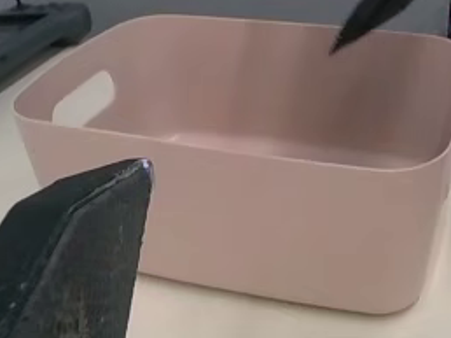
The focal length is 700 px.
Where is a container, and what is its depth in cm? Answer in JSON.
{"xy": [280, 114], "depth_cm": 47.5}
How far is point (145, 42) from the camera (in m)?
0.47
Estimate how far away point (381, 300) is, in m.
0.34
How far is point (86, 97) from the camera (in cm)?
44.7
